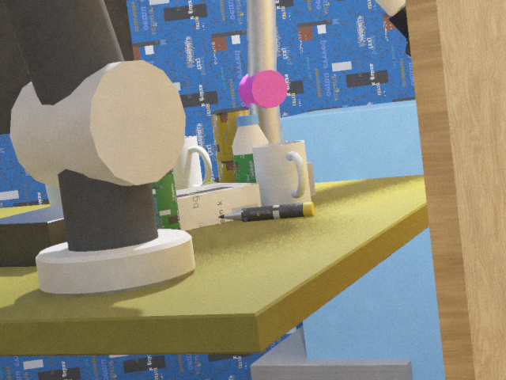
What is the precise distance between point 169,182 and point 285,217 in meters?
0.166

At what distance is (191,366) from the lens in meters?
3.906

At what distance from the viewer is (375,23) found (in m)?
3.831

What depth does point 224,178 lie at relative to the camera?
1431 mm

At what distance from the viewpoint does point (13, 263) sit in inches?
44.34

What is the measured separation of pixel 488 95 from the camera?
2.634 ft

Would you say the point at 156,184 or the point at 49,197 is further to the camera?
the point at 49,197

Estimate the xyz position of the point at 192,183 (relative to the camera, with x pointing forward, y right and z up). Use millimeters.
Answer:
(1529, -88, 10)

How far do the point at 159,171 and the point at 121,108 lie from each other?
0.068m

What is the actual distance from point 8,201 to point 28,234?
2775 mm

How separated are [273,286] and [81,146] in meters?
0.202

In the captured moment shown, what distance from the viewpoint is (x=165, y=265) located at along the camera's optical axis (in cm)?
91.2

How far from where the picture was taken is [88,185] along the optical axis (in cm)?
91.5

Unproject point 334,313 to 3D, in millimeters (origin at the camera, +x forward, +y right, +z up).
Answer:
(3022, 234, -358)

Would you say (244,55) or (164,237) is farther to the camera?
(244,55)

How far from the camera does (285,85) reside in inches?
58.56

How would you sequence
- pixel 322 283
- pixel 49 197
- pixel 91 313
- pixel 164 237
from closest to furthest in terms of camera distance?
pixel 91 313
pixel 322 283
pixel 164 237
pixel 49 197
